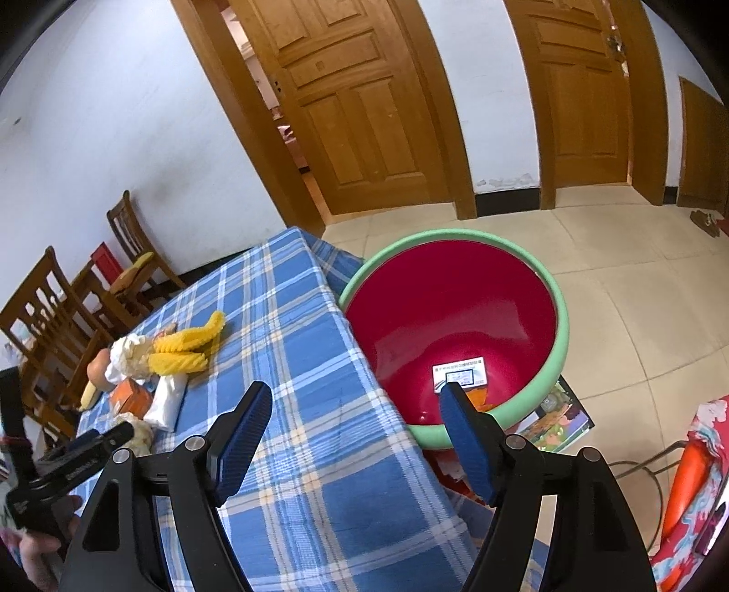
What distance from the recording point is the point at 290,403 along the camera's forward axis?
21.4 centimetres

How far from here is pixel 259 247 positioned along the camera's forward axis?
18.10 inches

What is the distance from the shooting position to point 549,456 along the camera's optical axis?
0.065 m

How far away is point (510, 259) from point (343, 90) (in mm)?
1384

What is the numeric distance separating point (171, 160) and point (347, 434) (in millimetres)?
1718

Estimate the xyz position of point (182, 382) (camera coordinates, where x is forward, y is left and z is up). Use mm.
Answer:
(261, 193, -78)

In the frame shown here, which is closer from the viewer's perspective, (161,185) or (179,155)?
(179,155)

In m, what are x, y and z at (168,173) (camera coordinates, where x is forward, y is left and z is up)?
(1.226, 1.113, 0.813)

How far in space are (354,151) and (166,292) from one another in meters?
1.796

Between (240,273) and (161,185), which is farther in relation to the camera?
(161,185)

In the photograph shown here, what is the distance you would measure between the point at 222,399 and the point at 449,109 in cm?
123.2

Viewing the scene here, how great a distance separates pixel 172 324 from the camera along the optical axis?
14.64 inches

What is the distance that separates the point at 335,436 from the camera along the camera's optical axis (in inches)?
7.17

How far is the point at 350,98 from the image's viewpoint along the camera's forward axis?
1144 millimetres

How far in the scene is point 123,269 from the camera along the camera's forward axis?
1.738 metres

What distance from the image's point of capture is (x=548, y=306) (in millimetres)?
224

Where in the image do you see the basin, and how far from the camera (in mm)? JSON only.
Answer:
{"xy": [456, 328], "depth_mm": 431}
